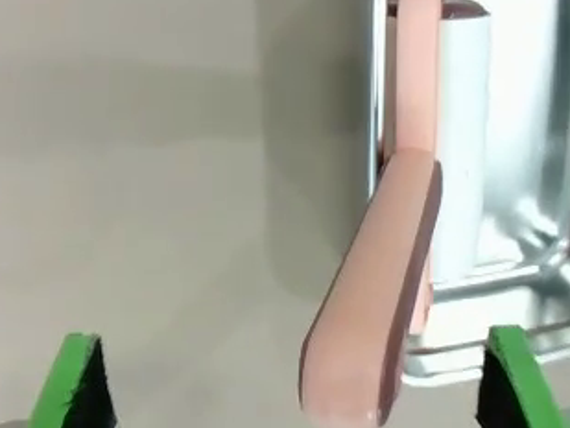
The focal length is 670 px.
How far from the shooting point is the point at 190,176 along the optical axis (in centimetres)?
26.4

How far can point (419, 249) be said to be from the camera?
176 millimetres

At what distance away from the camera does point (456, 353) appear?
0.856 ft

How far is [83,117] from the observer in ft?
0.805

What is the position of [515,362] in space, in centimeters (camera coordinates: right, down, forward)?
(4.2, 2.8, 11.7)

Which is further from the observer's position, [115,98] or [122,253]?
[122,253]

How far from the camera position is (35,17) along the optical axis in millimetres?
227

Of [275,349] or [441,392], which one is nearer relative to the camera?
[275,349]

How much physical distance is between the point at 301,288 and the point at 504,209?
0.325ft

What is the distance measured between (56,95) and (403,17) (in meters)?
0.131

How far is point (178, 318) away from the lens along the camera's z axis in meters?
0.289

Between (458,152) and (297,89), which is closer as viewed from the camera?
(458,152)

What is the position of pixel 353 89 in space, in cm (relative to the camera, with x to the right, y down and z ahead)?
(2.7, -4.9, 26.0)

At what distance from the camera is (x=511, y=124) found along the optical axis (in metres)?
0.279

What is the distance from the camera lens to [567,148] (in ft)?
0.944

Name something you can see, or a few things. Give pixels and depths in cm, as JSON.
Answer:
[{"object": "handle", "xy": [388, 283], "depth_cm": 16.2}]

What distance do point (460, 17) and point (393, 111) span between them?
4.0cm

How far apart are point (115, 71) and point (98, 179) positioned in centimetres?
4.4
